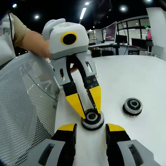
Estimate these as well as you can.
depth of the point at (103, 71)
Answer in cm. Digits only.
31.5
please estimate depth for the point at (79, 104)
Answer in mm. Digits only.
113
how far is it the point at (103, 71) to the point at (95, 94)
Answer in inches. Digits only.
8.7
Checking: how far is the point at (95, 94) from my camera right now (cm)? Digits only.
11.9
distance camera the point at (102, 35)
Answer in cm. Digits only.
358.2
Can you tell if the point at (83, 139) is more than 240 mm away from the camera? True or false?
False.
